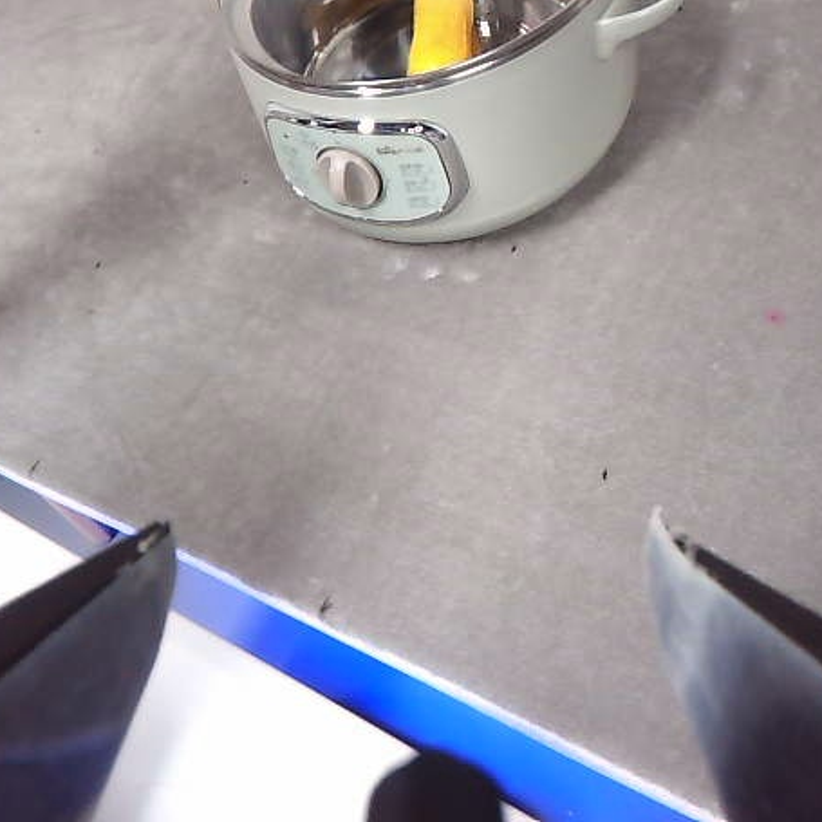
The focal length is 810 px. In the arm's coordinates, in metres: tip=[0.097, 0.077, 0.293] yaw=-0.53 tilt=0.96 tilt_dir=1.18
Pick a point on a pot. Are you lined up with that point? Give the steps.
Pot: pixel (452, 152)
Where the gripper would land if lowered straight down: (545, 803)
Error right in the image ≈ -0.022 m
Error up in the image ≈ 0.300 m
Image right, in the arm's axes = (cos(yaw), sin(yaw)) = (cos(-0.53), sin(-0.53)) = (0.863, -0.506)
Image up, in the arm's axes = (-sin(yaw), cos(yaw)) = (0.506, 0.863)
Move = error right * image right + error up * image up = -0.022 * (0.863, -0.506) + 0.300 * (0.506, 0.863) = (0.133, 0.270) m
New position = tip + move = (0.097, 0.077) + (0.133, 0.270) = (0.230, 0.347) m
Length of the move = sqrt(0.133^2 + 0.270^2) = 0.301 m
Lined up (within 0.02 m)? 0.301 >= 0.02, so no
